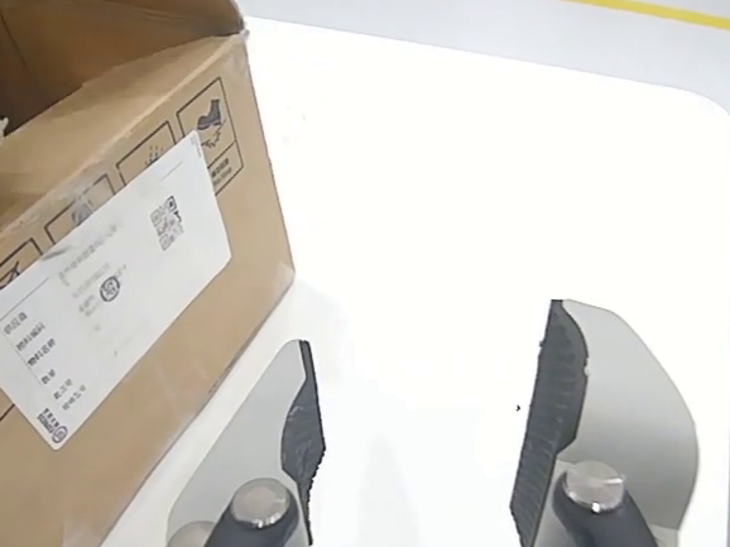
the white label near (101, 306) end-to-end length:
12.4 centimetres.
